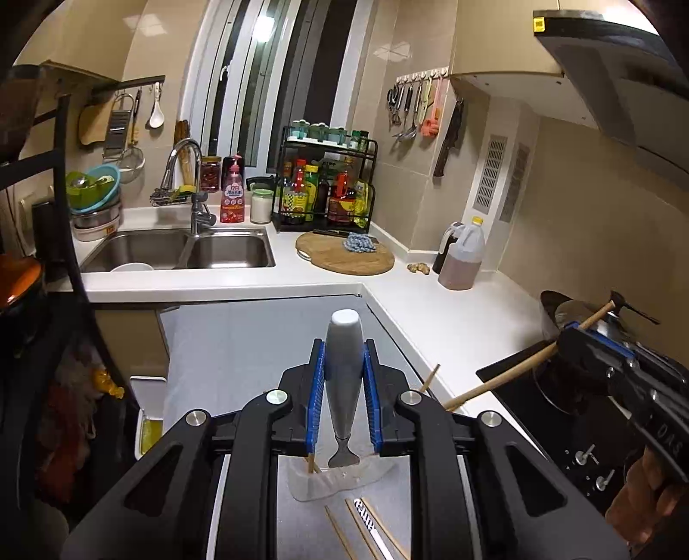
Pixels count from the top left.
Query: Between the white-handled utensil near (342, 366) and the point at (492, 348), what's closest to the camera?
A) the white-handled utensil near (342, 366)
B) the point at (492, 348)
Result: A)
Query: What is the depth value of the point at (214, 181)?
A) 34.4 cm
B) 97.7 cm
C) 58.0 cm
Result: B)
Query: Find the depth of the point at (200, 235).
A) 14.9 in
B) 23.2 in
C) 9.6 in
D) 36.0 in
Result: D)
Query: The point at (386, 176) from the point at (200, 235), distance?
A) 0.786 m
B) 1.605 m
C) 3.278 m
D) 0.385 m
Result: A)
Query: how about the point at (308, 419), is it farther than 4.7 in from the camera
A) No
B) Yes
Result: A)
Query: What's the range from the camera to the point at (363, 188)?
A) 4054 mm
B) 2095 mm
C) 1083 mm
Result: C)
